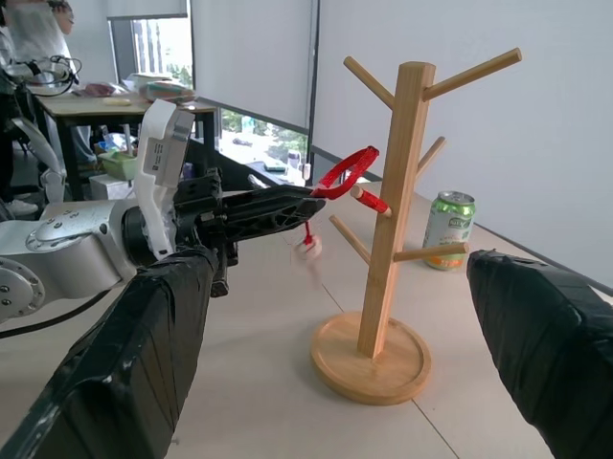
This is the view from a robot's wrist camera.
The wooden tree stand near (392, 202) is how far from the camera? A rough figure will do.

30 centimeters

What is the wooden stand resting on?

The wooden stand is on a light-colored table.

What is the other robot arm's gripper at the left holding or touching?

It is holding a red strap or cord.

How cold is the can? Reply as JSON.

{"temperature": null, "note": "can't tell from the photo"}

